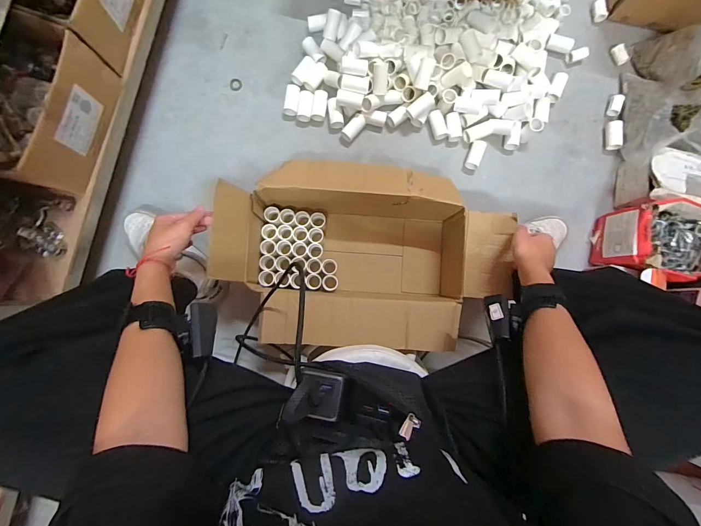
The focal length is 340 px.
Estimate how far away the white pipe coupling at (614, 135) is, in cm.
77.2
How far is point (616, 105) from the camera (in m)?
0.770
